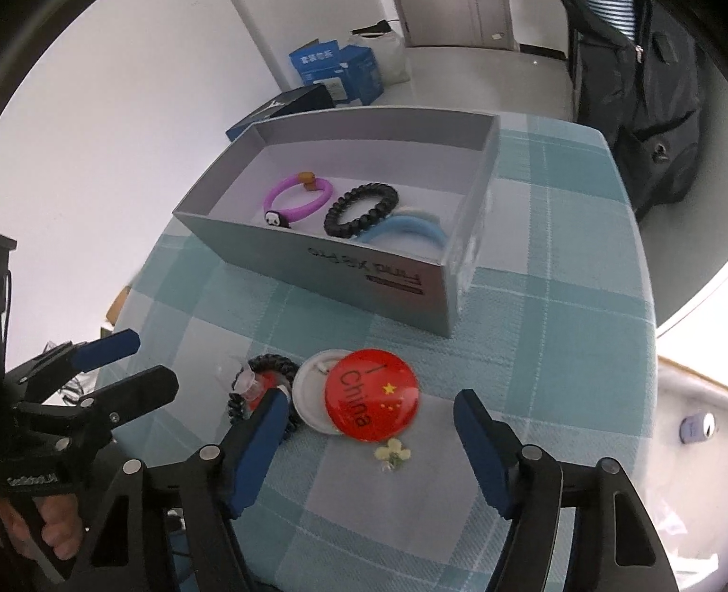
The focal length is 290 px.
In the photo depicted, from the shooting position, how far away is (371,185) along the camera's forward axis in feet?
0.60

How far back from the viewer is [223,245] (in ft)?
0.55

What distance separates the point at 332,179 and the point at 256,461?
0.20m

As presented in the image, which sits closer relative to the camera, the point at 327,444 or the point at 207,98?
the point at 327,444

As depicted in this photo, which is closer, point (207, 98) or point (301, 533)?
point (301, 533)

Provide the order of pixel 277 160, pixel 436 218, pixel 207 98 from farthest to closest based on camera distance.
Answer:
1. pixel 207 98
2. pixel 277 160
3. pixel 436 218

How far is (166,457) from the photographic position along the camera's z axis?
14.6cm

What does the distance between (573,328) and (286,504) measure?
0.17 meters

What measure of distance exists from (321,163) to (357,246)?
14.1 centimetres

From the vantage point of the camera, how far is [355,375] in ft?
0.41

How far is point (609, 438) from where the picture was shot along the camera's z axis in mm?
84

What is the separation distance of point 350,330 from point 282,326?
4.4 centimetres

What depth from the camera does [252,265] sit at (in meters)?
0.18

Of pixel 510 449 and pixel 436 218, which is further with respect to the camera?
pixel 436 218

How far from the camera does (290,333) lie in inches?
6.40

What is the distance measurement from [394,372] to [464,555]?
9.2cm

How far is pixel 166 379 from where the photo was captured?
10.9 centimetres

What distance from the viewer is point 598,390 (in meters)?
0.10

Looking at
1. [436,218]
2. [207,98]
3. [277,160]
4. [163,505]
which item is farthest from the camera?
[207,98]

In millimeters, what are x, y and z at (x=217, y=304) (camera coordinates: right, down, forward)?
(-107, 5, 193)

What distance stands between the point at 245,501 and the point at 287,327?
0.11 m

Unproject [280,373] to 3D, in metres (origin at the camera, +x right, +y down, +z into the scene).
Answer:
(-0.044, 0.041, 0.147)

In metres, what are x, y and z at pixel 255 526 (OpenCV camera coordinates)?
(-0.060, 0.122, 0.112)
